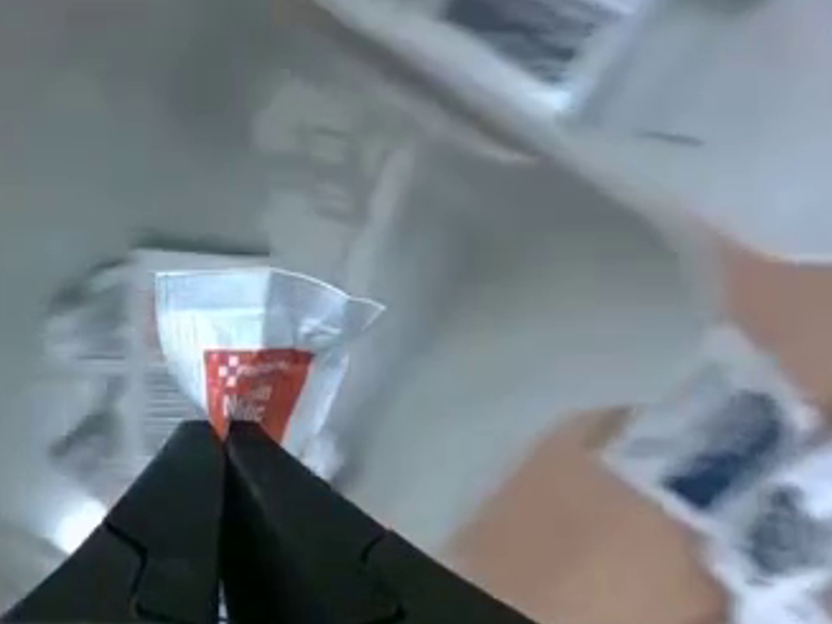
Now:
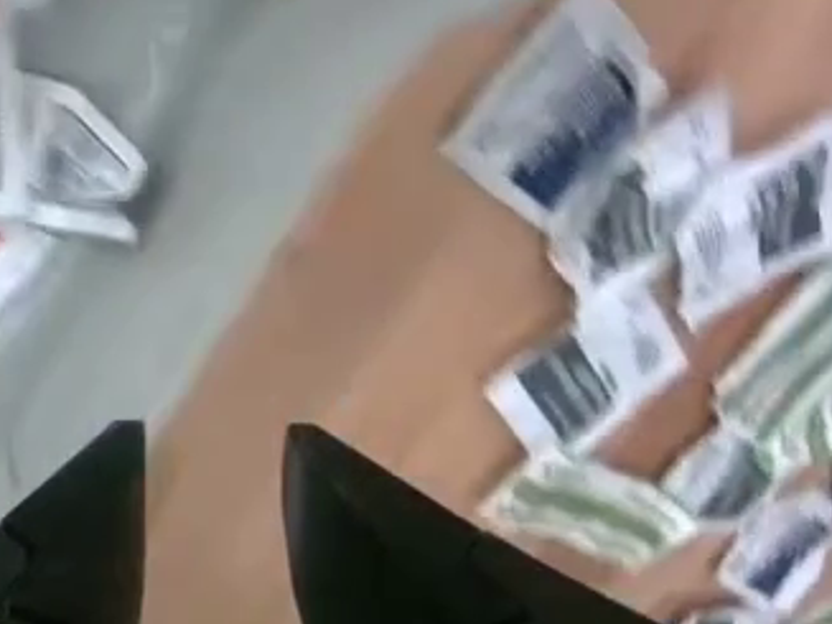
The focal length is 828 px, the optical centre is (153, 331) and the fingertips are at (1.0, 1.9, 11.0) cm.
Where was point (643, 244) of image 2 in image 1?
[803, 557]
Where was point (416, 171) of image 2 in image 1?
[571, 472]
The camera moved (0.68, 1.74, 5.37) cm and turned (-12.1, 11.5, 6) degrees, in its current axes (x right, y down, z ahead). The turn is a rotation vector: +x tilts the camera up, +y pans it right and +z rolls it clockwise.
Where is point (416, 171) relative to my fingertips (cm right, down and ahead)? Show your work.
Match in image 1: (571, 472)
Lens distortion: small
Corrected for the turn = (571, 472) rotated by (12.1, -11.5, -6) degrees = (379, 259)
Disparity in y = 259 - 171 = 88 px
Pixels from centre = 259 - 331 = -72 px
Depth = (focal length * move down - pixels from centre * move ahead) / disparity = (828 * 1.74 - (-72) * 5.37) / 88 = (1440.72 - (-386.64)) / 88 = 1827.36 / 88 = 20.8 cm
Right of the camera = (x - centre x) * depth / focal length = (416 - 153) * 20.8 / 828 = 6.6 cm
Down from the camera = (y - centre y) * depth / focal length = (171 - 331) * 20.8 / 828 = -4.0 cm
From the fingertips = (right, down, depth) - fingertips = (6.6, -4.0, 20.8) - (1.0, 1.9, 11.0) = (5.6, -5.9, 9.8) cm
Would closing now pinch that exact spot? no
